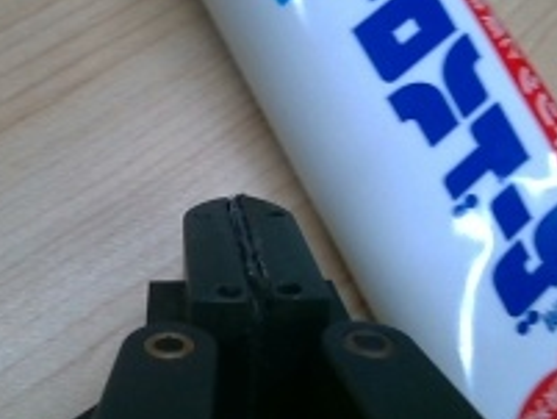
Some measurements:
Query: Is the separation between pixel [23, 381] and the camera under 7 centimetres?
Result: No.
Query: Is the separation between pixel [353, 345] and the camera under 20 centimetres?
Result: Yes.
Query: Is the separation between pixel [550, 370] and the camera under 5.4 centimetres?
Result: No.
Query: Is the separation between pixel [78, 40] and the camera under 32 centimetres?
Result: Yes.
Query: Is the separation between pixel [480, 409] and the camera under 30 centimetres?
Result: Yes.
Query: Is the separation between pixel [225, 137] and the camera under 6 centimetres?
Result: No.
